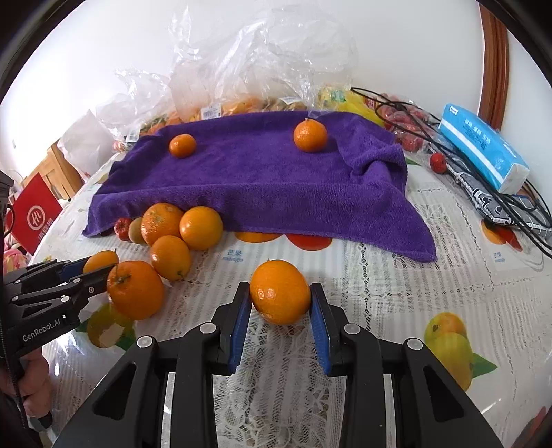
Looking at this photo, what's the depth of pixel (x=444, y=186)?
Estimated at 19 cm.

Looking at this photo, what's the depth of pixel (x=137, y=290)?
Estimated at 11 cm.

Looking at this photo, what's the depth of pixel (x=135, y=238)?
Estimated at 17 cm.

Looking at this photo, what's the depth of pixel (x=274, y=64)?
Estimated at 25 cm.

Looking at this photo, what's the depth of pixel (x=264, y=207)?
Estimated at 16 cm.

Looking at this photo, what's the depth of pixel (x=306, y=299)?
Estimated at 10 cm.

